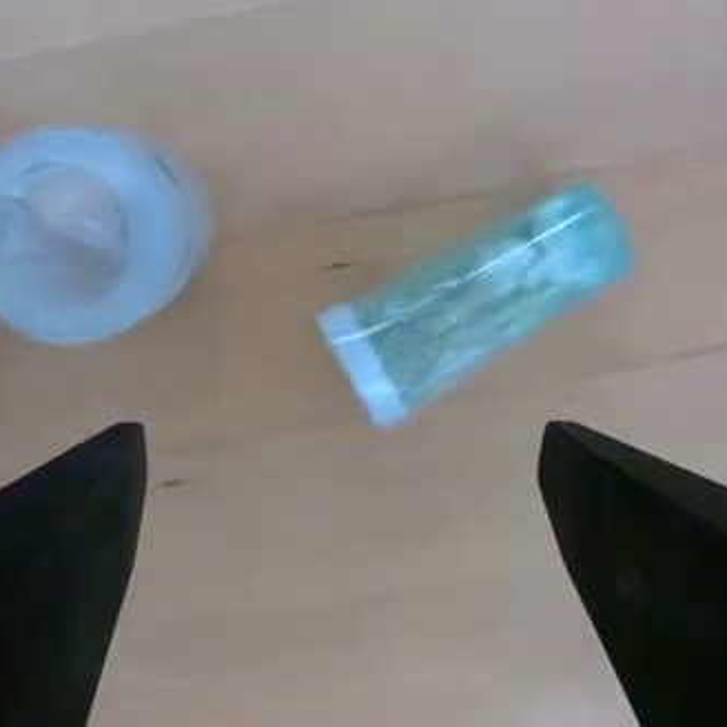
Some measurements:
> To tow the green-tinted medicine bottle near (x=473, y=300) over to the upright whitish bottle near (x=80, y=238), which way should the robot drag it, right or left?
left
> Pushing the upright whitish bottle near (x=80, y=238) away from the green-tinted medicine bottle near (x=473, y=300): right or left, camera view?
left
